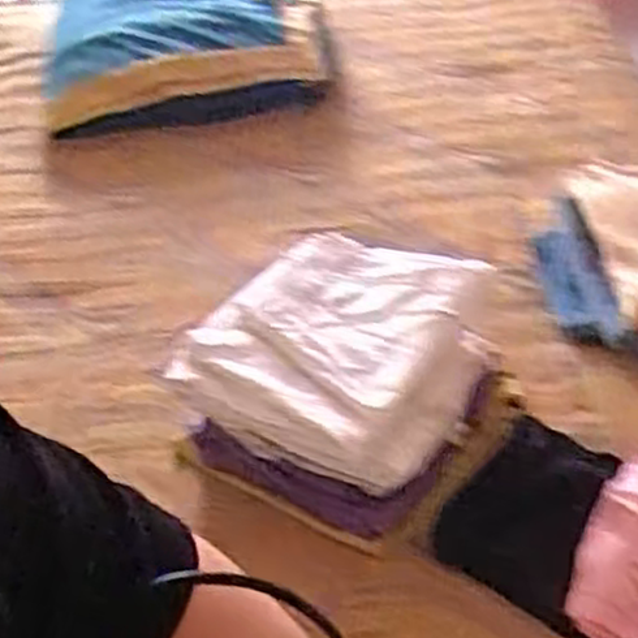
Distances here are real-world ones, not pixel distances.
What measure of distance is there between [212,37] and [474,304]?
0.744 metres

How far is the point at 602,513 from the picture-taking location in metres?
1.022

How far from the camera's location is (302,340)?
1.088 meters

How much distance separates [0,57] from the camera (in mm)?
1921

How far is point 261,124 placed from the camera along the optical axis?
1745 millimetres

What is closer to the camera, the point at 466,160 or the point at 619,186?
the point at 619,186

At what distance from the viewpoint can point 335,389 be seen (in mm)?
1043

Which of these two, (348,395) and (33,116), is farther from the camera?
(33,116)

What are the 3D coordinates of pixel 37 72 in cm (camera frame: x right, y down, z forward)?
(-51.4, -45.0, 184.4)

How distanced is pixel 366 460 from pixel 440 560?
13.8cm

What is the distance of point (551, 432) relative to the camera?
3.719ft

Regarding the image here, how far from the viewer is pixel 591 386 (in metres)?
1.202

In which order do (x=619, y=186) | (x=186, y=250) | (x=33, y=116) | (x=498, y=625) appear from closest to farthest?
(x=498, y=625), (x=619, y=186), (x=186, y=250), (x=33, y=116)

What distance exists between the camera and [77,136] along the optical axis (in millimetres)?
1746

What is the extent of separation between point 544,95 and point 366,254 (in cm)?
68.3

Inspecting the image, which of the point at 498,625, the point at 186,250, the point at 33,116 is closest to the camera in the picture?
the point at 498,625

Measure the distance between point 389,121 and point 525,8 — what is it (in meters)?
0.405

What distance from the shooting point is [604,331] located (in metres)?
1.247

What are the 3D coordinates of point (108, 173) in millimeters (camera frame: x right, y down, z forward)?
(-349, -242, 1674)

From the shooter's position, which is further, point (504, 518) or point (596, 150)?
point (596, 150)

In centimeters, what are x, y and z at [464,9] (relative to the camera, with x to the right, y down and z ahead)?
(28.5, -60.6, 194.6)

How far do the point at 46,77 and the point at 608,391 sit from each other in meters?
1.173

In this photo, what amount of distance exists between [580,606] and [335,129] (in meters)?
1.007
